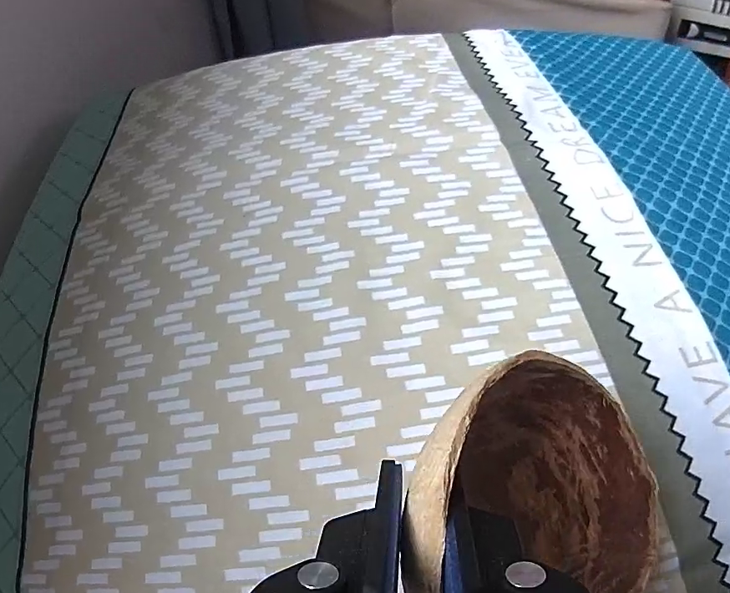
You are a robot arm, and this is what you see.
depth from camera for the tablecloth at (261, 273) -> 25.7 cm.
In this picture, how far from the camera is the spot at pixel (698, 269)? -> 23.2 cm.
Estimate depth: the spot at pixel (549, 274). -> 23.9 cm.
